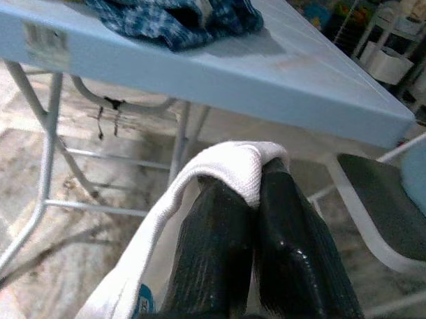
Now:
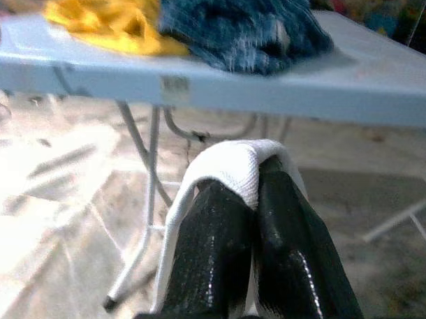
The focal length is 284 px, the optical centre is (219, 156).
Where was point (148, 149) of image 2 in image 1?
[47, 110]
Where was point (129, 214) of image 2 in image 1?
[24, 182]
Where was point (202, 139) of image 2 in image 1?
[117, 108]
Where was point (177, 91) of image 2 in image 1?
[50, 48]
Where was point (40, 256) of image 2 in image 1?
out of view
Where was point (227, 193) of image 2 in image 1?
on the gripper
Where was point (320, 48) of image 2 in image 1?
[247, 28]
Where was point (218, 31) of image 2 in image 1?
out of view
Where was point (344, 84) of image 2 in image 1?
[264, 77]
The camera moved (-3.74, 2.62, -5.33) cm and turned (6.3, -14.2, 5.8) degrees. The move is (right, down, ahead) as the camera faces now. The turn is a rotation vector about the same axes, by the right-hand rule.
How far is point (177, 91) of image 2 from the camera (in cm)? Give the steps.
Match in image 1: (50, 48)
Lens distortion: small
Without the rotation = (50, 48) rotated by (-6.3, 14.2, -5.8) degrees = (131, 104)
Shift in x = 131 - 177 = -46 px
Pixels from centre = 131 - 219 = -88 px
Depth = (focal length * move right - pixels from centre * move ahead) / shift = (284 * (-3.74) - (-88) * (-5.33)) / (-46) = (-1062.16 - 469.04) / (-46) = -1531.2 / (-46) = 33.3 cm
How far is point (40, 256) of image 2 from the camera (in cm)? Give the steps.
Match in image 1: out of view, so can't triangulate
Estimated depth: about 98.4 cm
